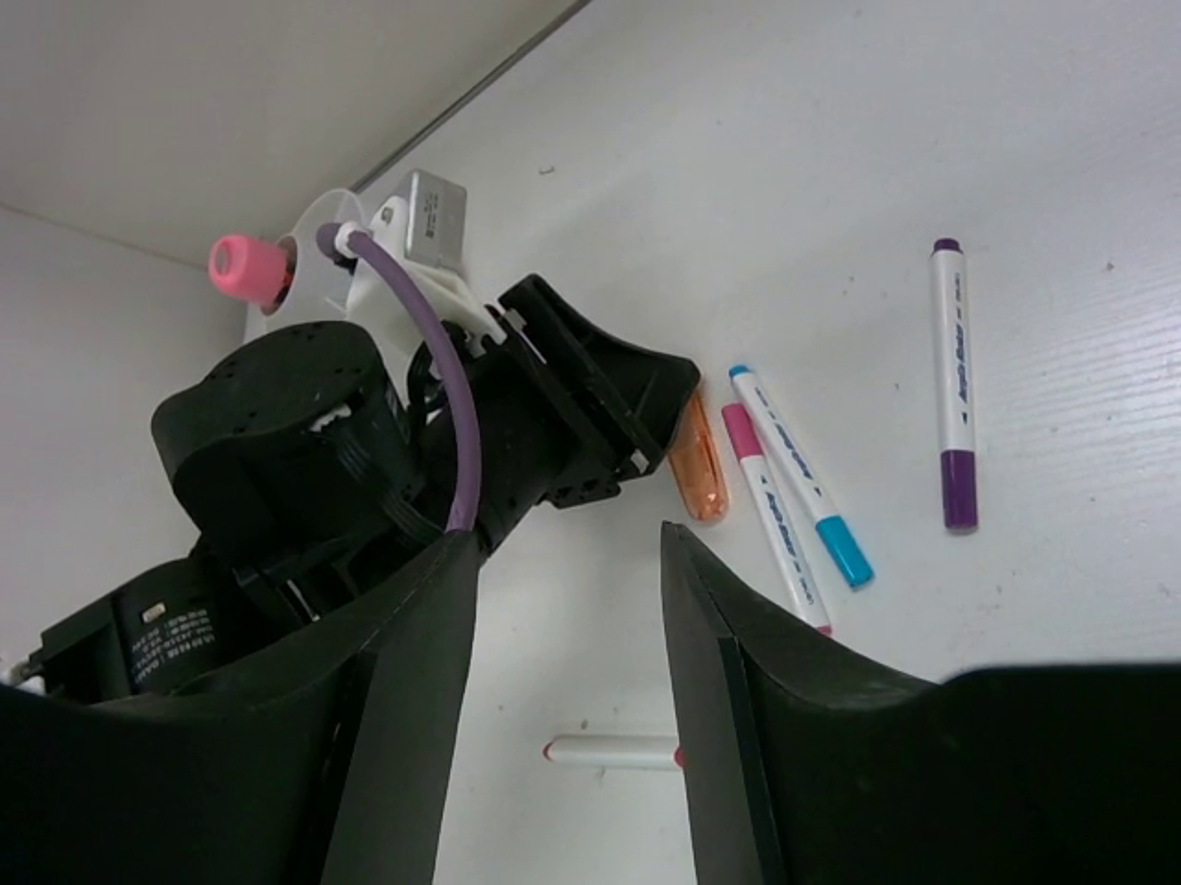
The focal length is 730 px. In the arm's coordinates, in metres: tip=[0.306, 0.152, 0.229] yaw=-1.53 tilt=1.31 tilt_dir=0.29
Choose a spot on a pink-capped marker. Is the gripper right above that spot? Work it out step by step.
Pink-capped marker: pixel (770, 511)
Where the gripper would land: (936, 617)
Error right in the image: about -0.064 m
Error up in the image: about 0.054 m
Image right, in the arm's axes = (cos(yaw), sin(yaw)) = (cos(-1.53), sin(-1.53)) = (0.041, -0.999)
Image up, in the arm's axes = (-sin(yaw), cos(yaw)) = (0.999, 0.041)
Move = error right * image right + error up * image up = -0.064 * (0.041, -0.999) + 0.054 * (0.999, 0.041) = (0.051, 0.066) m
Target = tip + move = (0.306, 0.152) + (0.051, 0.066) = (0.357, 0.218) m
Length of the move = sqrt(0.051^2 + 0.066^2) = 0.083 m
Lined up (within 0.02 m)? 0.083 >= 0.02, so no
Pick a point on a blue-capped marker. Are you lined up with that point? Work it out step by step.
Blue-capped marker: pixel (798, 474)
Where the gripper would land: (936, 617)
Error right in the image: about -0.048 m
Error up in the image: about 0.068 m
Image right, in the arm's axes = (cos(yaw), sin(yaw)) = (cos(-1.53), sin(-1.53)) = (0.041, -0.999)
Image up, in the arm's axes = (-sin(yaw), cos(yaw)) = (0.999, 0.041)
Move = error right * image right + error up * image up = -0.048 * (0.041, -0.999) + 0.068 * (0.999, 0.041) = (0.066, 0.051) m
Target = tip + move = (0.306, 0.152) + (0.066, 0.051) = (0.372, 0.203) m
Length of the move = sqrt(0.066^2 + 0.051^2) = 0.083 m
Lined up (within 0.02 m)? 0.083 >= 0.02, so no
